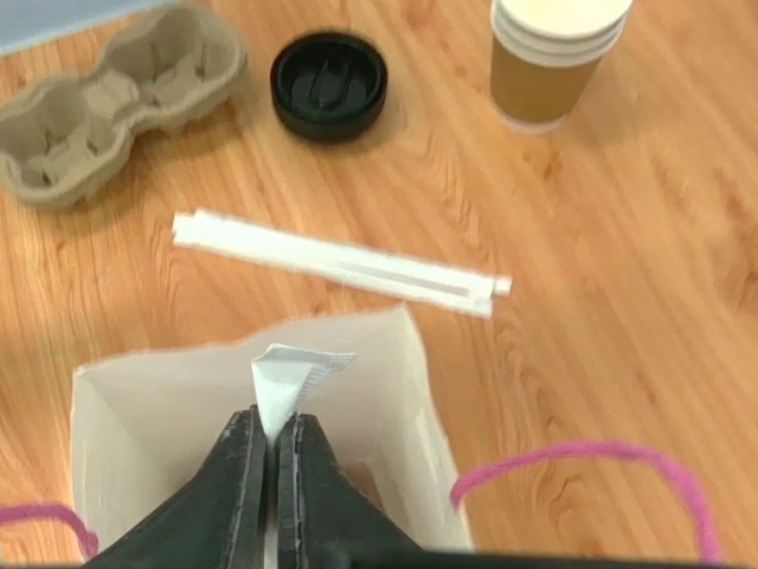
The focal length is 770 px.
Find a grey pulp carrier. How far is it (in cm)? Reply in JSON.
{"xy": [119, 80], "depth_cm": 59.5}
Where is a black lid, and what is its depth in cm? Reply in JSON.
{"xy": [327, 84], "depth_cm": 60.3}
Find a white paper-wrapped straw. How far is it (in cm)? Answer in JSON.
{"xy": [297, 369], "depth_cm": 13.4}
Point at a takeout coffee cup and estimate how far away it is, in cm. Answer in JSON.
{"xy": [561, 26], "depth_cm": 48.7}
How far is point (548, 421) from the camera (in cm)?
50.4
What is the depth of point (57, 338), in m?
0.57
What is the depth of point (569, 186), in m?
0.57
